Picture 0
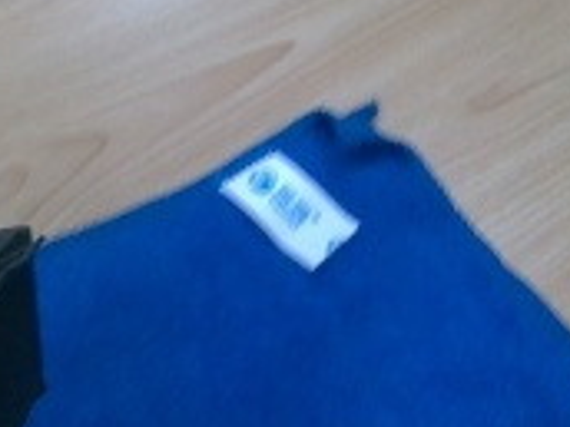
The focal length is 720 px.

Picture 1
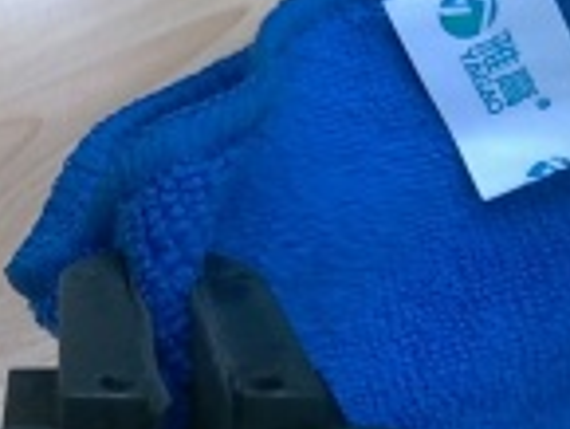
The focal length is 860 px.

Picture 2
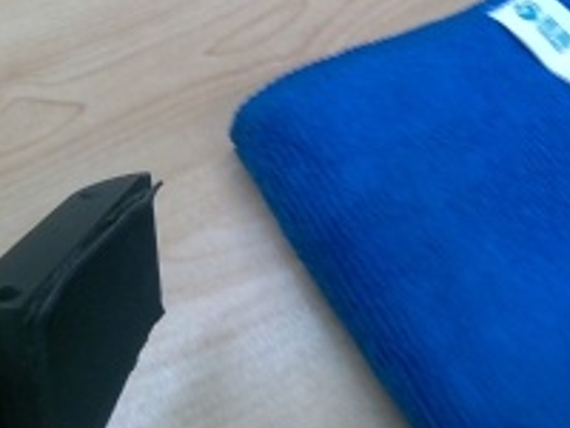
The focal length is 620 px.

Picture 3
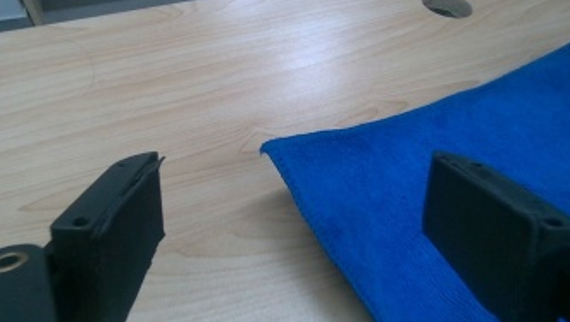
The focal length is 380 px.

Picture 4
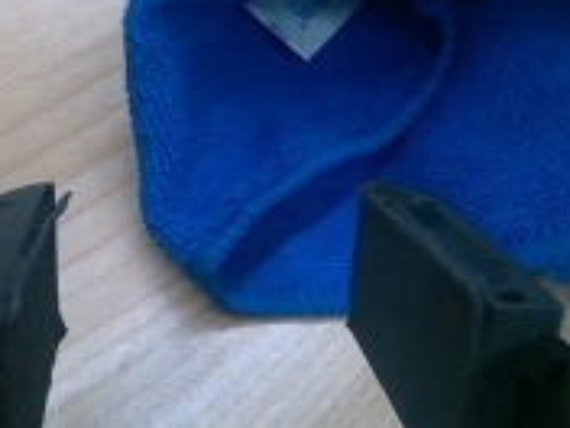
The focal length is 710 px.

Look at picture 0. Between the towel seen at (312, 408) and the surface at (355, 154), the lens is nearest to the towel seen at (312, 408).
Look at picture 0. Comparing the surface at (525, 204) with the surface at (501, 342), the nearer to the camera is the surface at (501, 342).
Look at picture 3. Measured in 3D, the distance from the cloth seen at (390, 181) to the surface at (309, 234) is 0.06 metres.
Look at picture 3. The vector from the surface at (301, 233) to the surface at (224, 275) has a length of 0.05 metres.
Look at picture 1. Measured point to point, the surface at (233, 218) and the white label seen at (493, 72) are 0.05 metres apart.
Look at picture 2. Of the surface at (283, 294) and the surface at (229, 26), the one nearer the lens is the surface at (283, 294).
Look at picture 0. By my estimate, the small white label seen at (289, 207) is 0.20 metres from the camera.
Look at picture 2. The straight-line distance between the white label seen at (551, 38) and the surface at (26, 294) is 0.16 metres.
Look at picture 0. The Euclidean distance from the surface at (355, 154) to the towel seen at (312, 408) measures 0.08 metres.
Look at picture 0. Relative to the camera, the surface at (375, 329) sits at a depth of 0.19 metres.
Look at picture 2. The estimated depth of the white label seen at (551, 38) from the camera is 0.18 metres.
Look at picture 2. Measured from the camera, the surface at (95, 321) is 0.08 metres away.
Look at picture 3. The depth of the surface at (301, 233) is 0.20 metres.
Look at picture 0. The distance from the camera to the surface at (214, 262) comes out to 0.19 metres.
